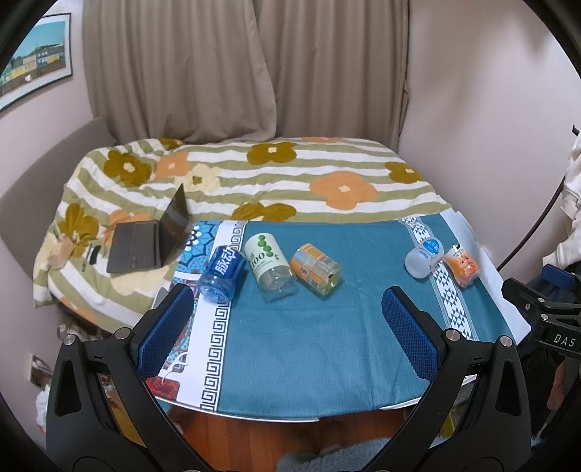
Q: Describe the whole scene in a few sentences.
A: A table with a blue-green cloth and patterned borders holds five cans or bottles, spread out in two groups. Behind it is a bed with a striped, flowered cover and an open dark laptop, and beige curtains hang at the back. Black gripper parts with blue pads reach in from both sides.
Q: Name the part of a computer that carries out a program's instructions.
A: The processor, or CPU
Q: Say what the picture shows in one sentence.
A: Several cans or bottles stand on a cloth-covered table beside a bed, with black and blue gripper fingers at the edges of the view.
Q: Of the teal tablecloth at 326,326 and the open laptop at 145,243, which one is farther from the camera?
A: The open laptop
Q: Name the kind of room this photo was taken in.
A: It was taken in a bedroom.
